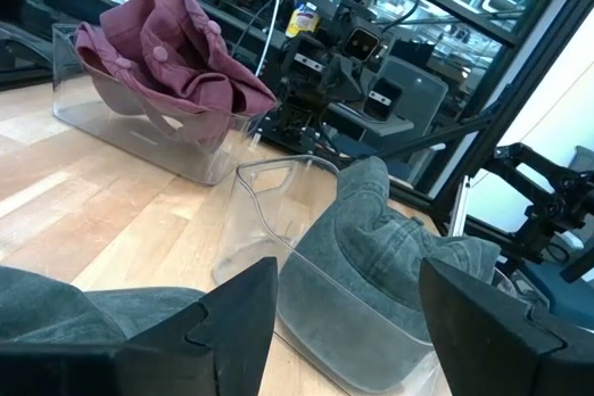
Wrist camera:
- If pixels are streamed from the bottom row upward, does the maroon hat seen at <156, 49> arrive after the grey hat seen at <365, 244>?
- Yes.
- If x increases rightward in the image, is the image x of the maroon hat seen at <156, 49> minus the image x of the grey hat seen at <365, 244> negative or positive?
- Negative.
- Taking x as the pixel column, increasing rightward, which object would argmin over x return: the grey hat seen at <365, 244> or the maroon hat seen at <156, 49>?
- The maroon hat.
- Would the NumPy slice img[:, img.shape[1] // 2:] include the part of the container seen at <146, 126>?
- No.
